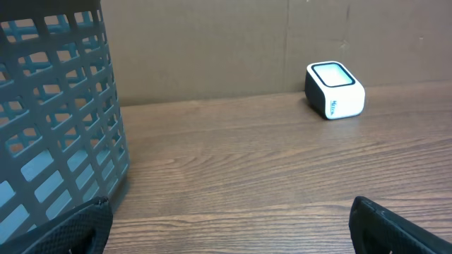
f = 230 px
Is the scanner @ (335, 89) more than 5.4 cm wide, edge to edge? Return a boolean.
true
